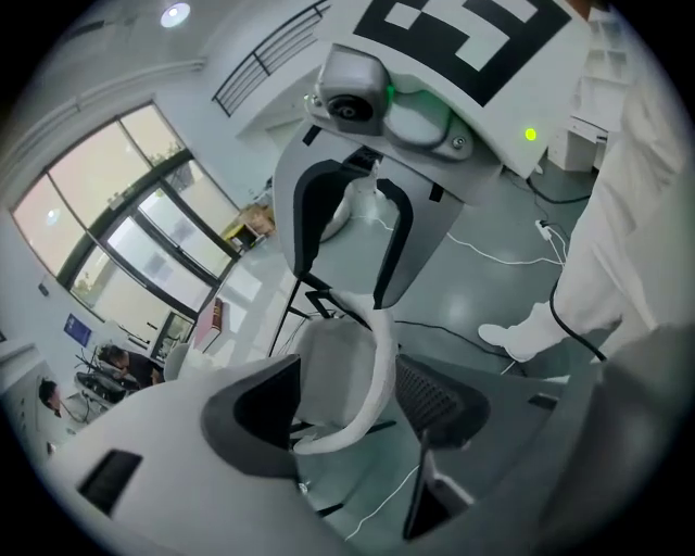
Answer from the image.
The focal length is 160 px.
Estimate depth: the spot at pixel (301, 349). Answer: It's 67.1 cm away.
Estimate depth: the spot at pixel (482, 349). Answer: It's 69.8 cm away.
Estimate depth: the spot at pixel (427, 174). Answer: It's 7.7 cm away.
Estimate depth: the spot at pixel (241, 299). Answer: It's 62.2 cm away.
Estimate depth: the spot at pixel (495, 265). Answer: It's 90.0 cm away.
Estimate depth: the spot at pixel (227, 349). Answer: It's 46.5 cm away.
